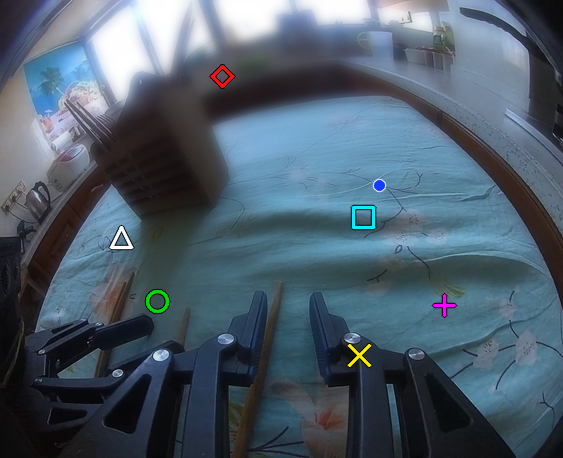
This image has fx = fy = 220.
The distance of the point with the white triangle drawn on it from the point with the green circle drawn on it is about 14.9 cm.
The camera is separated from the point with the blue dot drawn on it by 17.4 cm.
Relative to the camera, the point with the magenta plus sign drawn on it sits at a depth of 9.7 cm.
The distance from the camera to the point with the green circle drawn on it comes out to 15.2 cm.
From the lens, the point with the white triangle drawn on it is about 23.0 cm away.
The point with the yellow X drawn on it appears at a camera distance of 6.7 cm.
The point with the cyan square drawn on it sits 15.3 cm from the camera.
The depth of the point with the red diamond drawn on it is 137.2 cm.
